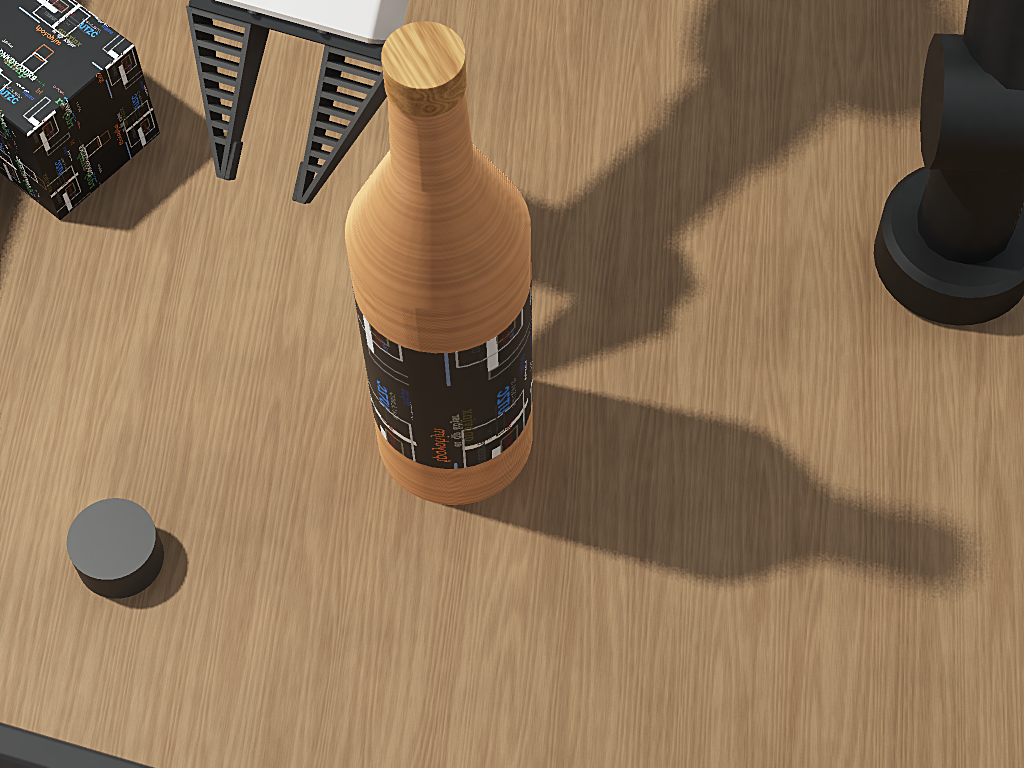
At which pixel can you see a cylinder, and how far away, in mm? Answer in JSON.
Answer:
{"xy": [115, 548], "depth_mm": 925}

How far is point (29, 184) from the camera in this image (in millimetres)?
1030

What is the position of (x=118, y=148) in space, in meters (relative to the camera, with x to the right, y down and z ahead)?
(-0.206, -0.123, 1.041)

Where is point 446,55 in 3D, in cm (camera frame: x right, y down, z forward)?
(-2.3, -11.7, 71.1)

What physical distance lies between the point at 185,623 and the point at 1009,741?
0.38 metres

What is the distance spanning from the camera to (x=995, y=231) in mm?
954

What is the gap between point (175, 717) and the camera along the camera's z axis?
91.0cm

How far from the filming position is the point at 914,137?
1057mm

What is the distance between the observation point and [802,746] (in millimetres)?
900

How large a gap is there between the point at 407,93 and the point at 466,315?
0.12 metres

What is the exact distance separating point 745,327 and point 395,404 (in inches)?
8.30

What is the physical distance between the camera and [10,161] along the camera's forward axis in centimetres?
102.4

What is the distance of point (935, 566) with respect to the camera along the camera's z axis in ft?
3.08

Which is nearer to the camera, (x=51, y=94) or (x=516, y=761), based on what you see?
(x=516, y=761)

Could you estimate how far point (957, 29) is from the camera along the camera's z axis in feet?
3.58

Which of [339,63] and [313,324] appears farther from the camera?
[313,324]

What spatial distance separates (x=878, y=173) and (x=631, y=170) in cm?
13.0

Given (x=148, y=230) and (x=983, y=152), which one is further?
(x=148, y=230)
